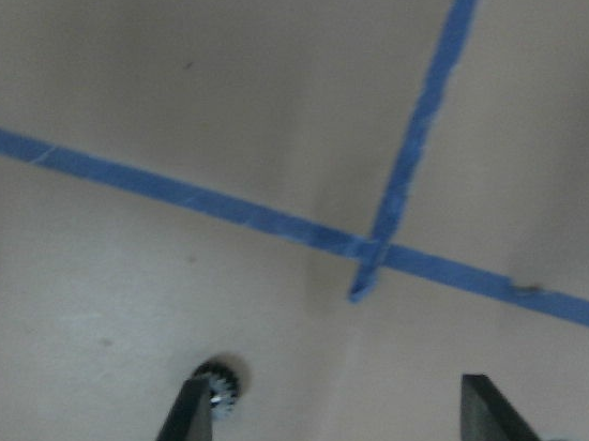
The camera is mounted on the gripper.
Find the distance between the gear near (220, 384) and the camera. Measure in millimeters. Roughly 208 millimeters.
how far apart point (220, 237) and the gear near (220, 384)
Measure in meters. Around 0.062 meters, point to point.
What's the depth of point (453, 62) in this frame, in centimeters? Maybe 18.5 centimeters.
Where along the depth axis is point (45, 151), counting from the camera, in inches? Around 7.9 inches.
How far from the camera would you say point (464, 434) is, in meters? I'd say 0.148 meters.
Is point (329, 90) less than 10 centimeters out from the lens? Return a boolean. False
